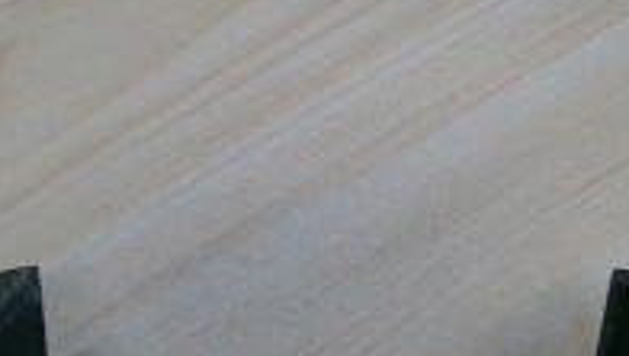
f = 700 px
The distance from the camera to the point at (495, 232) comes out to 12.5 centimeters.
From the viewpoint of this photo, the point at (181, 277) is 11.6 centimeters away.
The 3D distance between the point at (78, 11) and the point at (181, 277) comes to 6.6 centimeters.
Measured from the camera, the point at (203, 88) sits behind the point at (316, 341) by 2.7 centimeters.
The point at (78, 11) sits 14.8 centimeters from the camera.
The direct distance between the point at (316, 341) and the point at (495, 232) works out to 3.8 centimeters.
